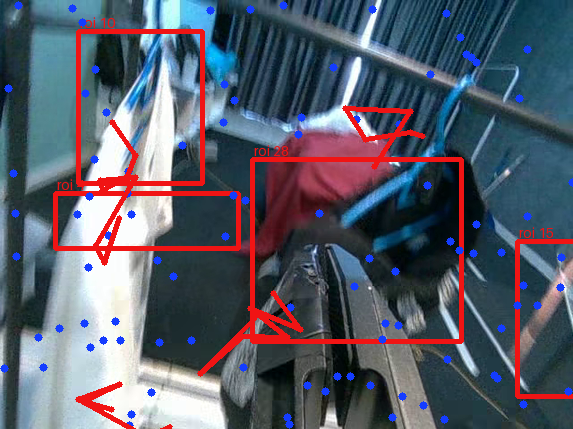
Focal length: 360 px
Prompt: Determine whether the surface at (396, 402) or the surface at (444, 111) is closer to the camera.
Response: surface at (396, 402)

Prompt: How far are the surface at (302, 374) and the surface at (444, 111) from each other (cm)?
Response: 35

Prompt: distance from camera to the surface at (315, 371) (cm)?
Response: 6

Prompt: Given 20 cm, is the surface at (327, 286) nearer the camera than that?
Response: Yep.

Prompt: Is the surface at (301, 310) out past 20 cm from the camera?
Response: Nope.

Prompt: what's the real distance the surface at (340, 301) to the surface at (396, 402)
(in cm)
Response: 2

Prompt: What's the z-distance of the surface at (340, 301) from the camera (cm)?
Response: 8

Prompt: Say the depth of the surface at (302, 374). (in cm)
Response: 6

